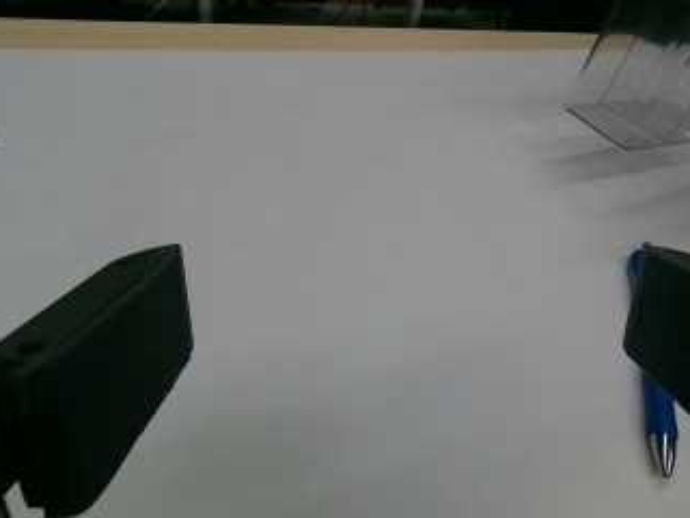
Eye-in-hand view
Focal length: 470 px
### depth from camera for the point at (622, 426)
~19.8 cm

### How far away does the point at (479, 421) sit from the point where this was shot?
~19.2 cm

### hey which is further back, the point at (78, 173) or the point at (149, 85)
The point at (149, 85)

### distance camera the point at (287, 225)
~25.4 cm

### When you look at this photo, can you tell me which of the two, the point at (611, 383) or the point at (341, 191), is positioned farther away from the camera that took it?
The point at (341, 191)

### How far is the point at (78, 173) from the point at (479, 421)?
~23.7 cm

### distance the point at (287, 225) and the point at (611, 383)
~17.9 cm

